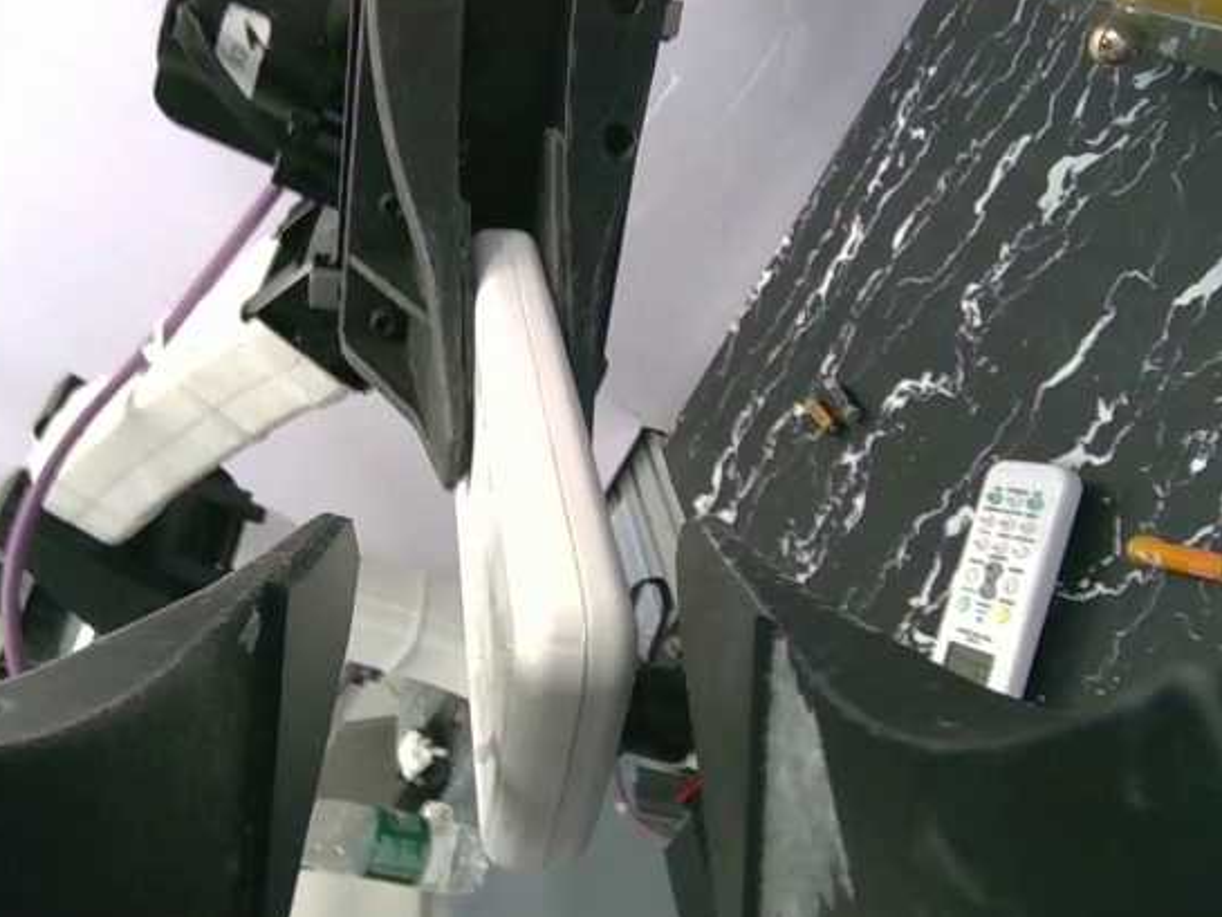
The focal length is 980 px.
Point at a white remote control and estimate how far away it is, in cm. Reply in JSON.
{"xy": [992, 610], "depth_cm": 44.5}
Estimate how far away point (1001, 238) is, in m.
0.558
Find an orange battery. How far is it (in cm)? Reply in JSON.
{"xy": [1151, 552], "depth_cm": 39.6}
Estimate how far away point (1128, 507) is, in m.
0.422
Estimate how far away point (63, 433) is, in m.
0.432
